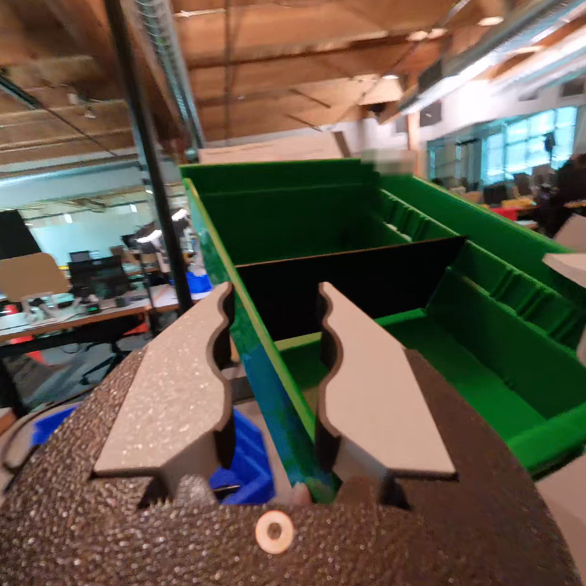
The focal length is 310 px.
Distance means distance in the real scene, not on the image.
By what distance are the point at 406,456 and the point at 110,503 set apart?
59 mm

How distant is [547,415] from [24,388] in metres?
3.034

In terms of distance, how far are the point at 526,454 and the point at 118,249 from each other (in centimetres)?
536.8

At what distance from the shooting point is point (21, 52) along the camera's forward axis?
350.1cm

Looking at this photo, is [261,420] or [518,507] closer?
[518,507]

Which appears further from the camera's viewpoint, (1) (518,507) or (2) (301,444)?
(2) (301,444)

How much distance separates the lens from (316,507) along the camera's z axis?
5.0cm

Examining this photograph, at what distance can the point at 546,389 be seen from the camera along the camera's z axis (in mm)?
219

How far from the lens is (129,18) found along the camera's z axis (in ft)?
9.467

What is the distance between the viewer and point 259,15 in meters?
3.883

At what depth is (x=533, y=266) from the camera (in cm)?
22.5

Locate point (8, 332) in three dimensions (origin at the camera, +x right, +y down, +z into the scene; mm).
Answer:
(-1539, 223, 1592)

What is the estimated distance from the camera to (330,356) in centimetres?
10.5

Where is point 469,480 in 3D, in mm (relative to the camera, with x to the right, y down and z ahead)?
(35, 37, 60)

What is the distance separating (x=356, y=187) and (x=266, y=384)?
0.868ft

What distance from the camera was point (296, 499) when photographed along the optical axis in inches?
5.91

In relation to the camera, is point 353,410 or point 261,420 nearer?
point 353,410

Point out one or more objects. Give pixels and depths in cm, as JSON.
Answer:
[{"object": "green bin", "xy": [509, 268], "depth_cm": 23.6}, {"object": "black pole", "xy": [146, 127], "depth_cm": 81.6}, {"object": "blue bin", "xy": [248, 465], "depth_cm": 36.9}, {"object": "black divider", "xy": [347, 280], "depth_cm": 23.5}]
